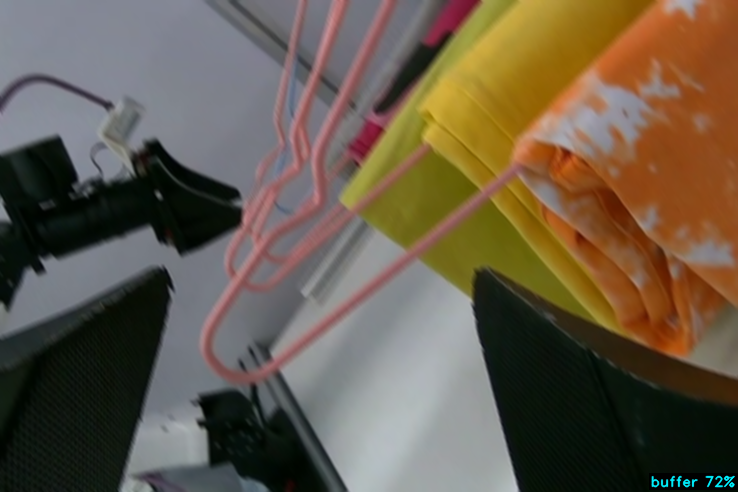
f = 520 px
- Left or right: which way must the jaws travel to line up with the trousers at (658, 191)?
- For the trousers at (658, 191), it's right.
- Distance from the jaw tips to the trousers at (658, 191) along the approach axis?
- Around 5.5 cm forward.
